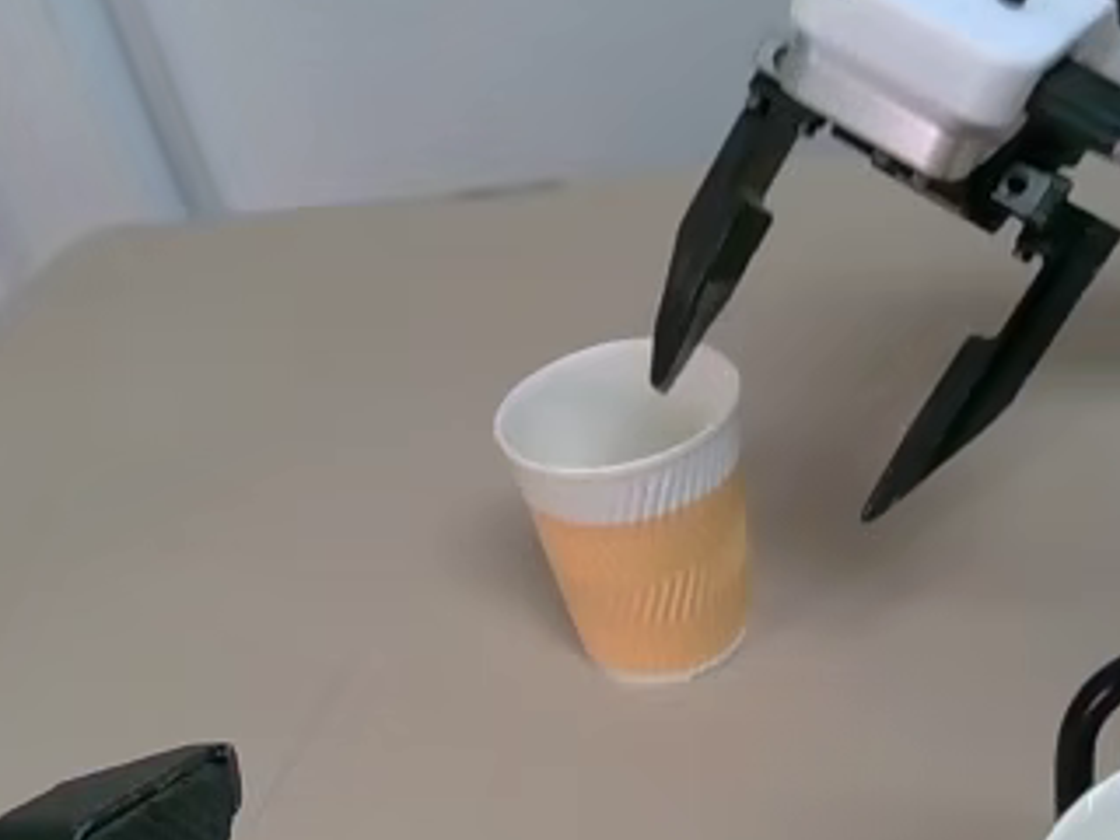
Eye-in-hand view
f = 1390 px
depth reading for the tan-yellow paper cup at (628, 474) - 37.2 centimetres
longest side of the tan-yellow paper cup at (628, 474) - 10.0 centimetres
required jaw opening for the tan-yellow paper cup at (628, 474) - 6.0 centimetres
